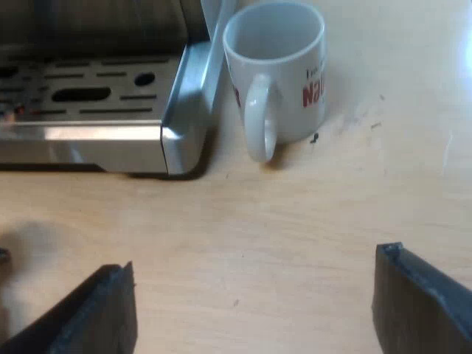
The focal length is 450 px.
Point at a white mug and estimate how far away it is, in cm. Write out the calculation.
Location: (274, 43)
Edges: (234, 89), (324, 68)
Size in the image = sqrt((324 - 234)^2 + (89 - 68)^2) = 92 px
Physical size: about 7.5 cm
Distance = focal length * physical size / size in the image = 450 * 7.5 / 92 = 36.7 cm
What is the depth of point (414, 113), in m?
0.409
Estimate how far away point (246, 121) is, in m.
0.337
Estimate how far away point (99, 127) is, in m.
0.378
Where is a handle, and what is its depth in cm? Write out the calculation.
Location: (262, 99)
Edges: (258, 161), (263, 74)
Size in the image = sqrt((263 - 258)^2 + (161 - 74)^2) = 87 px
Physical size: about 6.9 cm
Distance = focal length * physical size / size in the image = 450 * 6.9 / 87 = 35.7 cm
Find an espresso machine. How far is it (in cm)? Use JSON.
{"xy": [108, 81], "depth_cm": 41.2}
